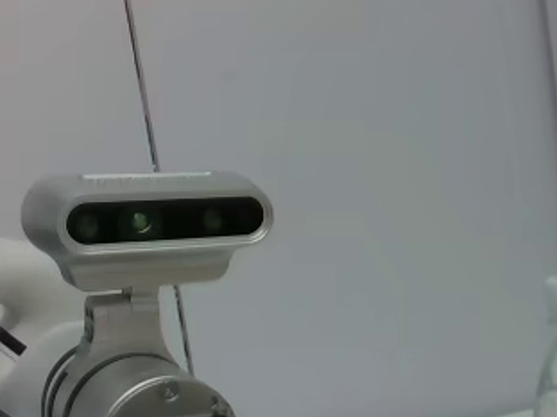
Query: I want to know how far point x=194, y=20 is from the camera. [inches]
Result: 34.4 in or so.
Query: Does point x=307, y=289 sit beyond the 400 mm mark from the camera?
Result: Yes.
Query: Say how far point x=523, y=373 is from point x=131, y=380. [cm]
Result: My estimate is 59.9 cm.
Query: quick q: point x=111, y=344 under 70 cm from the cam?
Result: Yes.
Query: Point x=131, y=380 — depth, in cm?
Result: I'd estimate 42.0 cm.
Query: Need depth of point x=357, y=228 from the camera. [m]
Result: About 0.907 m from the camera.
